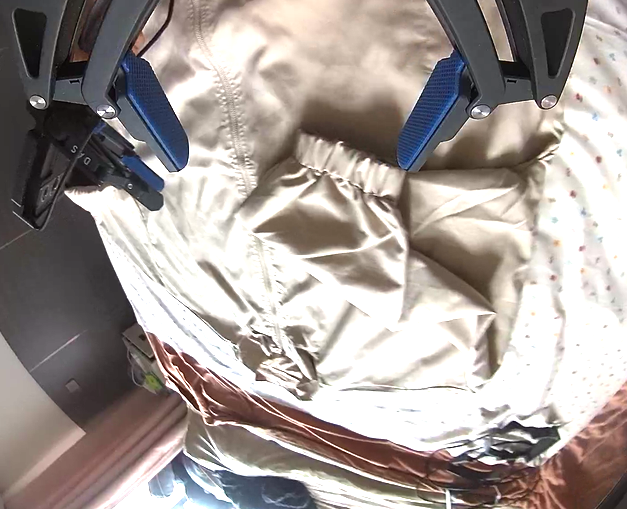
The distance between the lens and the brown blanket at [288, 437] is 60.1 cm.
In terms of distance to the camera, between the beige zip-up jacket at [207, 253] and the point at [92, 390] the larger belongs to the point at [92, 390].
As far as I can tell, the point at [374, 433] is 45.5 cm from the camera.
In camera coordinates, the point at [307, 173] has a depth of 24.9 cm.
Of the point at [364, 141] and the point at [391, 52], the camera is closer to the point at [391, 52].
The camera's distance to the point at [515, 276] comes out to 20.7 cm.
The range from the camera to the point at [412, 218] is 23.7 cm.
